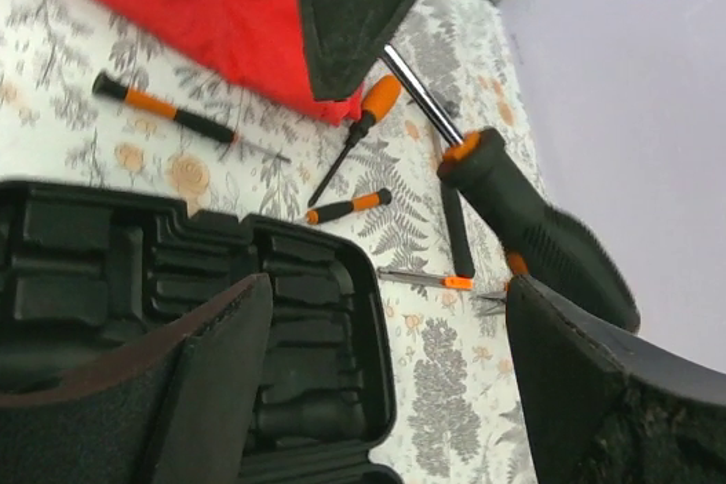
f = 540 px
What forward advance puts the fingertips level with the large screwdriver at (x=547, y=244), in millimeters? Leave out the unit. 27
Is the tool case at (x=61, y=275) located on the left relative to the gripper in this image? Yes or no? yes
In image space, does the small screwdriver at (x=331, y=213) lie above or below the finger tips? above
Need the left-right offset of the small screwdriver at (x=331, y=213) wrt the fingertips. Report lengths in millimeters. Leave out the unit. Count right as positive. -45
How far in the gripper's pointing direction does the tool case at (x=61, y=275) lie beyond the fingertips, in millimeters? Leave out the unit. 62
